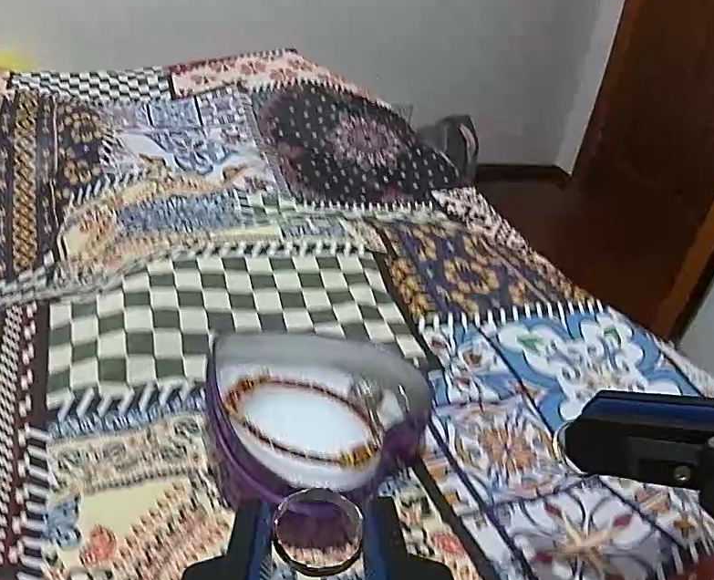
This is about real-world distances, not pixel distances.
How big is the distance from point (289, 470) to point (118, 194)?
409mm

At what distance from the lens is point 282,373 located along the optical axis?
0.807 ft

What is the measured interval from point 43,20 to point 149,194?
3.301 ft

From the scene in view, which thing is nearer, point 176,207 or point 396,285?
point 396,285

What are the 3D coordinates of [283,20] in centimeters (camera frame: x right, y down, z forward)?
(-19.0, -75.5, 142.2)

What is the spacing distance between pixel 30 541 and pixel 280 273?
0.687 feet

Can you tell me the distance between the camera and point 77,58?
121.1 centimetres

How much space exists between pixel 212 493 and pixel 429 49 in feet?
5.72

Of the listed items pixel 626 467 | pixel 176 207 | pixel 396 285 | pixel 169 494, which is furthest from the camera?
pixel 176 207

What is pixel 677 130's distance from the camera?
1.69m

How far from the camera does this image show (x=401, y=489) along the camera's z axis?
9.14 inches

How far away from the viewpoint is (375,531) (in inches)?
4.24

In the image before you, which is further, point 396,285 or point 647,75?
point 647,75

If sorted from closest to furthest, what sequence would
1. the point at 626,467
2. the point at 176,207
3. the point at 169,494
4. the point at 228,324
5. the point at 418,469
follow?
the point at 626,467 < the point at 169,494 < the point at 418,469 < the point at 228,324 < the point at 176,207

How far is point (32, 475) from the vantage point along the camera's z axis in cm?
20.8

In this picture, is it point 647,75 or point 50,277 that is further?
point 647,75

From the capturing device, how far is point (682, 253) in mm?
1712

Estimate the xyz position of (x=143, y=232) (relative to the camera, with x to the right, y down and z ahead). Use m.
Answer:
(-0.171, -0.051, 0.430)

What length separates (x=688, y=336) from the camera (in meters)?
1.21

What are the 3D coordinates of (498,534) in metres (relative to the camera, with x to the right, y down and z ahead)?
(0.060, 0.100, 0.212)

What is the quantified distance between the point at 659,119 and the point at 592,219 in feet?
1.67

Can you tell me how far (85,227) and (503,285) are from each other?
14.01 inches

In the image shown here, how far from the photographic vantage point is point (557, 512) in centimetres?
22.8
